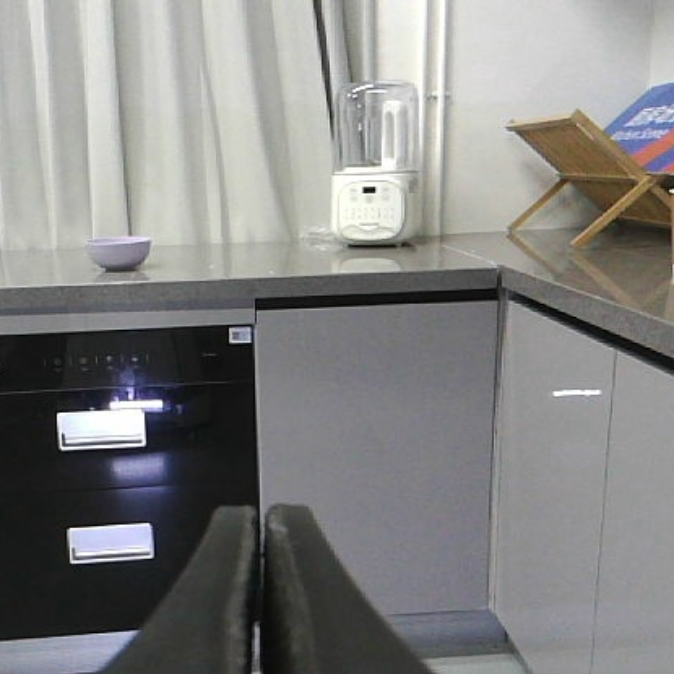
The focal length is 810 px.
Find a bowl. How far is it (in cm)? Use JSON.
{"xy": [114, 252], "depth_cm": 155.9}
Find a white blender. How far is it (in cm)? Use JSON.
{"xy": [374, 202], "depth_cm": 180.7}
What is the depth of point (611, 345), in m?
1.122
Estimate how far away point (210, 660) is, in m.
0.077
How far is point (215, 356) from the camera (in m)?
1.515
